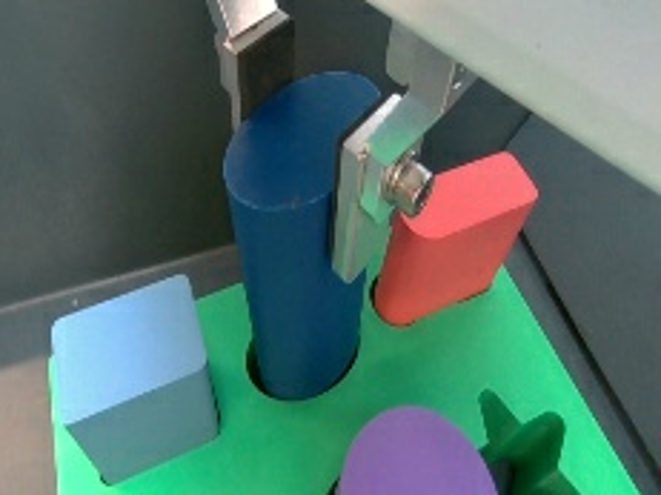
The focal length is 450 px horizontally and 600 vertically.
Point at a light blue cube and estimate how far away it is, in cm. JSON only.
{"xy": [133, 387], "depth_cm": 14.8}
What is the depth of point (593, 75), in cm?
6.2
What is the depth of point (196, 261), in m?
0.29
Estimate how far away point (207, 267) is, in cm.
29.1
